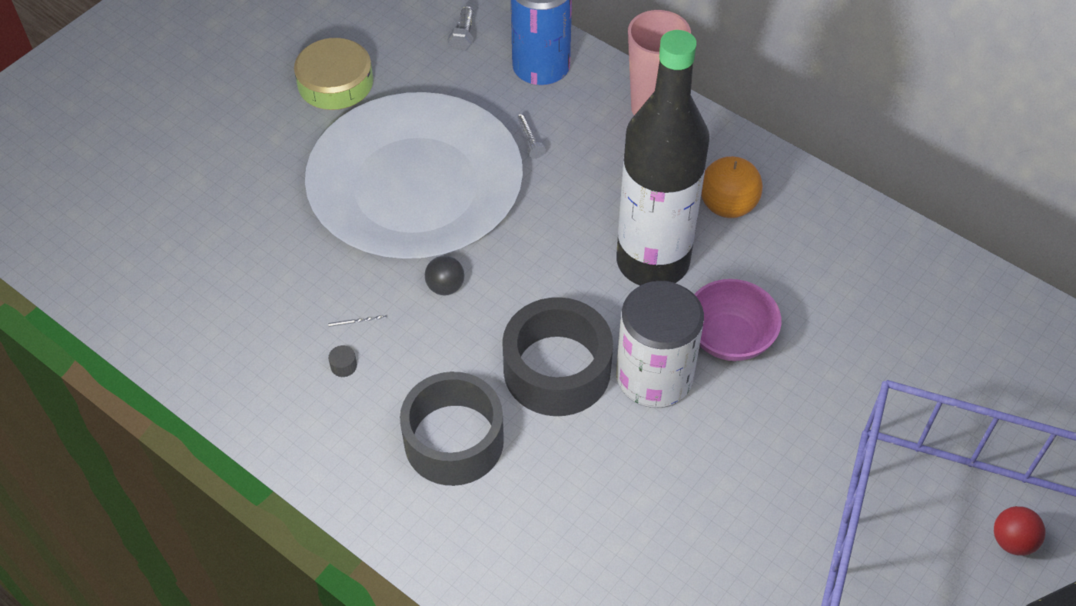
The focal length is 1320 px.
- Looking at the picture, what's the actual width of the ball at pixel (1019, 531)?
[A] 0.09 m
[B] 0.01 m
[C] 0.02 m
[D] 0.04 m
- D
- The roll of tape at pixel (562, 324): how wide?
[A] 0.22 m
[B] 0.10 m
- B
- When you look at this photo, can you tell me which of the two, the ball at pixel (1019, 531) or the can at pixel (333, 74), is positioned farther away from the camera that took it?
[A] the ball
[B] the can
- B
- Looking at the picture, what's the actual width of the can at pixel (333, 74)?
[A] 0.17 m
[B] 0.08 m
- B
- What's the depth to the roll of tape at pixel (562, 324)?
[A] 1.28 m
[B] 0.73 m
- A
